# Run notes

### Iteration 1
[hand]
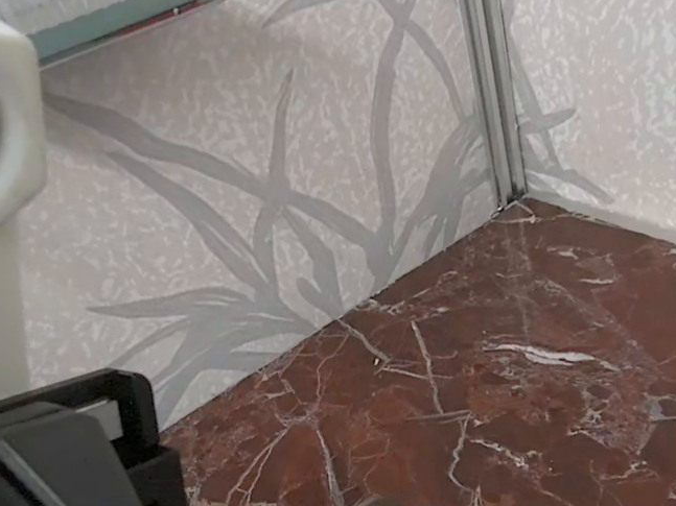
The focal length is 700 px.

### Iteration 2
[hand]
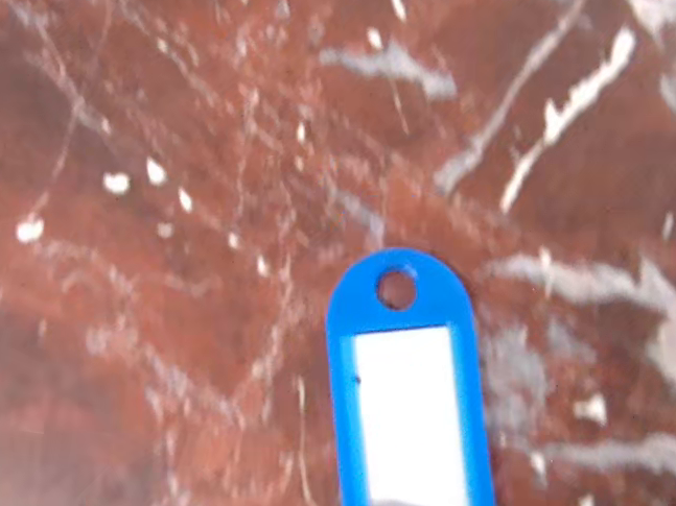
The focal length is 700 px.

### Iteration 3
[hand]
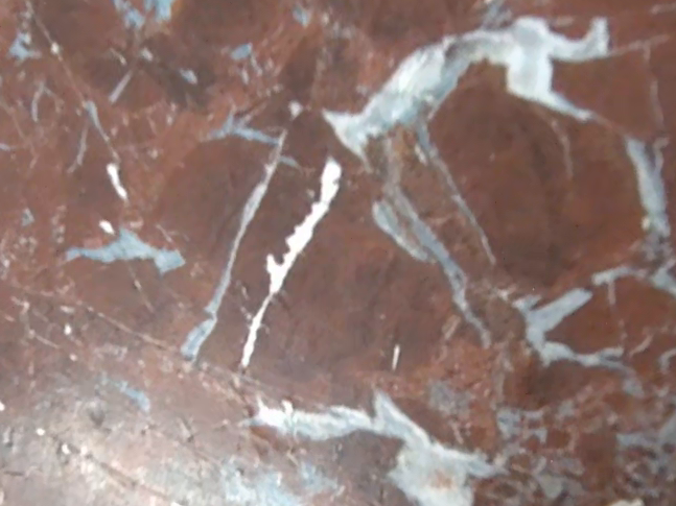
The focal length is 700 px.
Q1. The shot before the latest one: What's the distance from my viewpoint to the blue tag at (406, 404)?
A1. 10.2 cm

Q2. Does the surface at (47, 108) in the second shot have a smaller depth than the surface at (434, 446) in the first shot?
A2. yes

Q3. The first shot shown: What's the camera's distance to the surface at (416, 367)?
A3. 64.7 cm

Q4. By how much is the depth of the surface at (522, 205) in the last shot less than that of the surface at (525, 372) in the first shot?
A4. 48.8 cm

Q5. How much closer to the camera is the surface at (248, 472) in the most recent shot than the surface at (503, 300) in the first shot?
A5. 57.2 cm

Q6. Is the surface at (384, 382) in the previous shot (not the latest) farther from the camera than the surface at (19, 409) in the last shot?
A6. no

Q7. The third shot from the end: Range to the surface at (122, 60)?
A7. 67.1 cm

